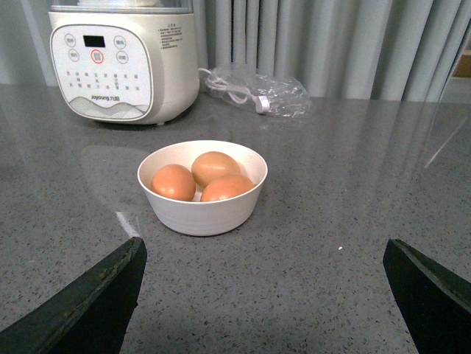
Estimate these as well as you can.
What's the remaining forward stroke to the egg @ (172, 182)?
approx. 0.148 m

how far sideways is the egg @ (172, 182) from the tool tip
0.065 m to the left

